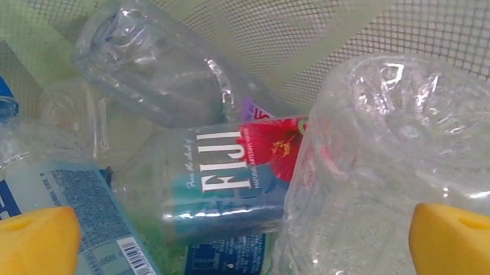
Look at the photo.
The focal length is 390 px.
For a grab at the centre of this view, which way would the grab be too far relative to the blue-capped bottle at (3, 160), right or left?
right

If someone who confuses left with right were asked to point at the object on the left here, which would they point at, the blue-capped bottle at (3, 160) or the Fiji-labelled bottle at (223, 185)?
the Fiji-labelled bottle

